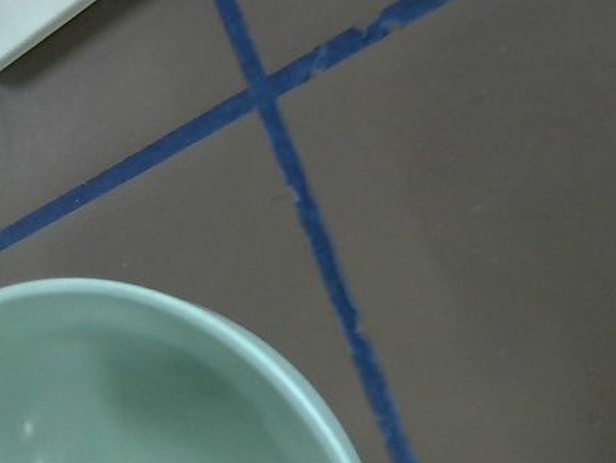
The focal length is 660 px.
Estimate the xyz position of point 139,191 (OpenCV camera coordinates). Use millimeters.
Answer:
(-77, -19, 301)

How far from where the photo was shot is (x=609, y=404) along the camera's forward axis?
0.215 m

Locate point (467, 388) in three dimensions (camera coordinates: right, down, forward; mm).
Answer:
(57, 56, 237)

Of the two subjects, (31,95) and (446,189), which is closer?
(446,189)

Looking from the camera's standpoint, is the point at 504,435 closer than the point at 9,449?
No

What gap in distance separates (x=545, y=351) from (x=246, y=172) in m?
0.135

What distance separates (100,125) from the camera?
310 mm

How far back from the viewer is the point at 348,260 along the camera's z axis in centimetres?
25.5

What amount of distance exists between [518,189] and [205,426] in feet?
0.422

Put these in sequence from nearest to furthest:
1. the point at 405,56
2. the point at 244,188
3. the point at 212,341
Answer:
the point at 212,341
the point at 405,56
the point at 244,188

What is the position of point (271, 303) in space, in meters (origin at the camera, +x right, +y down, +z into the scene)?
(-0.015, 0.030, 0.272)

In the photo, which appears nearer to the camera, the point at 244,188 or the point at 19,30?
the point at 244,188

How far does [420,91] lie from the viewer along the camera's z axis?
0.238 m

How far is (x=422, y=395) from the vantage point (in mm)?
245

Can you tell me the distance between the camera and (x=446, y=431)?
24.1cm

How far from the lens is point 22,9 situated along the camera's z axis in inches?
12.86

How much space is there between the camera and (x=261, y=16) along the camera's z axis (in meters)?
0.266

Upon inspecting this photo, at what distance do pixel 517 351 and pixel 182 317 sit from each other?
0.117 metres

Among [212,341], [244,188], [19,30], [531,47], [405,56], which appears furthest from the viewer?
[19,30]

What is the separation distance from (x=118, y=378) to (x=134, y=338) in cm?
1.4

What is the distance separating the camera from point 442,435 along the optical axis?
0.795ft

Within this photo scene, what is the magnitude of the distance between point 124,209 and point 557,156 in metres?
0.191

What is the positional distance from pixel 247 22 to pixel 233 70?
2.1cm
